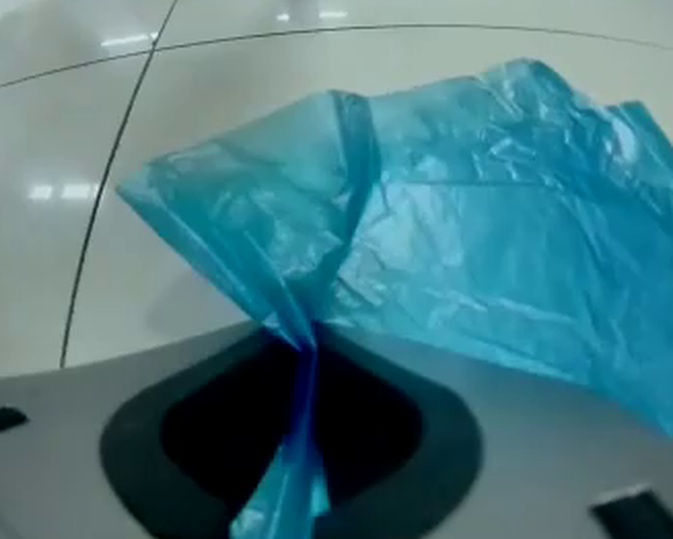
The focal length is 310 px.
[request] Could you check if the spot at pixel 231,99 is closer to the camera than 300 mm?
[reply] Yep.
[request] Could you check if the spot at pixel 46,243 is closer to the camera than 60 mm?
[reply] Nope.
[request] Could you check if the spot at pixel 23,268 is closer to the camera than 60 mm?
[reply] Nope.
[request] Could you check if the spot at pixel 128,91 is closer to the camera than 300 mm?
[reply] Yep.
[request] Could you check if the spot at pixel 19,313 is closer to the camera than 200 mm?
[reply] Yep.
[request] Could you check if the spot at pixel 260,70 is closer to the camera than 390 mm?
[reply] Yep.
